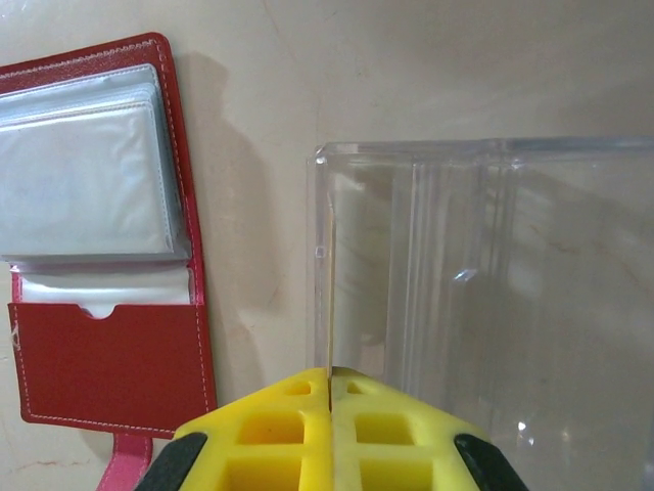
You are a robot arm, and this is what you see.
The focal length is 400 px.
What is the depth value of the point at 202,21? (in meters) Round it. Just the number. 0.14
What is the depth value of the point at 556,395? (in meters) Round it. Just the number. 0.13
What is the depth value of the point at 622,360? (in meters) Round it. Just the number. 0.12
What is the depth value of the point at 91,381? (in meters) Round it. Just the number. 0.18
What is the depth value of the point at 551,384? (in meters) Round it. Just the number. 0.13
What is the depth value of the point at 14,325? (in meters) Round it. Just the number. 0.18
